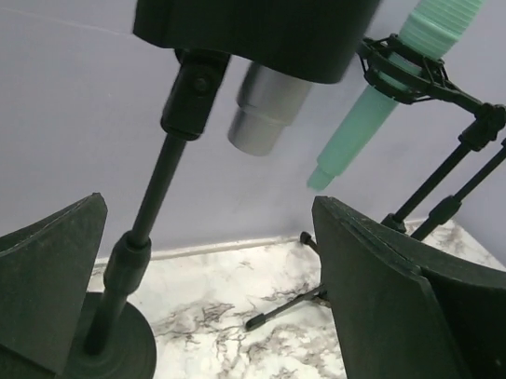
If you stood behind the lens, would the tripod leg at (x=259, y=319) be on your right compared to the green microphone at (x=448, y=7)?
1: yes 2: no
2

As a shutter curtain closes across the frame starting from the right, which is hidden last, the green microphone at (x=448, y=7) or the tripod leg at (x=259, y=319)?
1: the green microphone 2: the tripod leg
2

Where, left or right, would the round-base stand at (x=129, y=356) be in a left-right mirrored copy of the picture?
1: left 2: right
2

